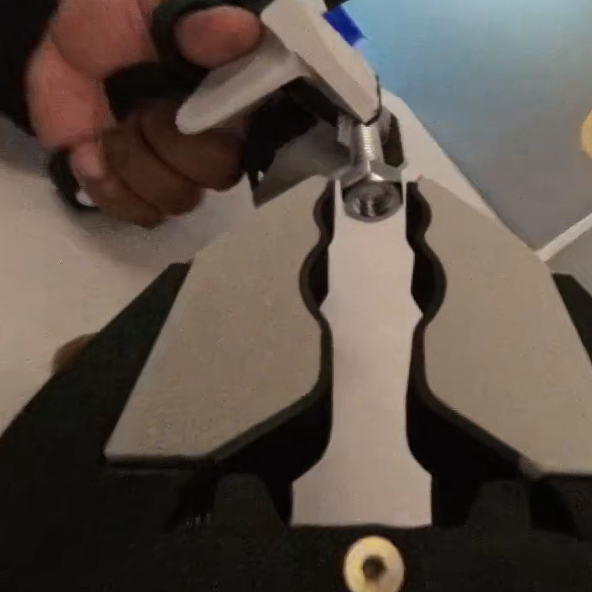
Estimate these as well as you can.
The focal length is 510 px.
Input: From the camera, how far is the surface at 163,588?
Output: around 5.4 cm
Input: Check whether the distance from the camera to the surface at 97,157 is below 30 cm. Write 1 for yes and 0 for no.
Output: 1
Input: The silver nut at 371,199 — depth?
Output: around 13.6 cm
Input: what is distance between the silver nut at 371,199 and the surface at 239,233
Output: around 4.9 cm
